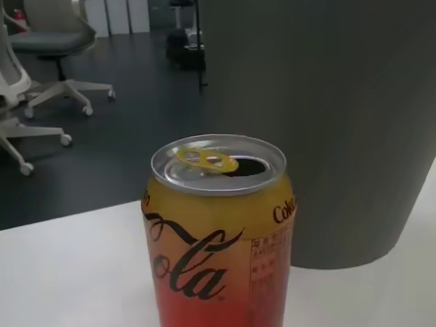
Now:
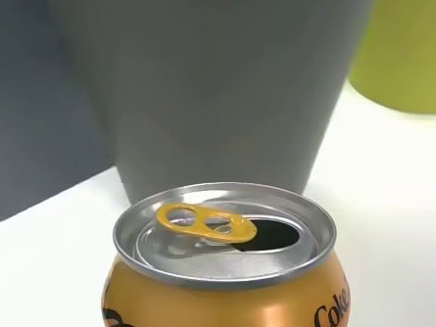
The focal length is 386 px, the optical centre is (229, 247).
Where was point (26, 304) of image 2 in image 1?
[100, 269]
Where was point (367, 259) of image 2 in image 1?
out of view
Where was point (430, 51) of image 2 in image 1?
out of view
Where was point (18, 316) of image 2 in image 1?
[89, 276]
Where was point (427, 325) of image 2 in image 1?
out of view
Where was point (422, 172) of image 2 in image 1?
out of view
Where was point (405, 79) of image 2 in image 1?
out of view
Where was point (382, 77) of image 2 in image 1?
out of view
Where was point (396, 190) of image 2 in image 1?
out of view
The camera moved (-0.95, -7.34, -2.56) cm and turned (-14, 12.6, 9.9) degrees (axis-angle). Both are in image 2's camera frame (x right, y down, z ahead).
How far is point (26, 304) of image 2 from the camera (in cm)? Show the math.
In image 1: (100, 269)
Lens distortion: small
Corrected for the turn = (100, 269) rotated by (14, -12.6, -9.9) degrees = (-7, 204)
Parallax in y = 204 - 304 = -100 px
Pixels from centre = 204 - 247 = -43 px
Depth = (focal length · move down - pixels from centre · move ahead) / parallax = (386 · (-7.34) - (-43) · (-2.56)) / (-100) = (-2833.24 - 110.08) / (-100) = -2943.32 / (-100) = 29.4 cm
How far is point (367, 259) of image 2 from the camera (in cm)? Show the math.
In image 1: out of view, so can't triangulate
Depth by eye ≈ 32.8 cm
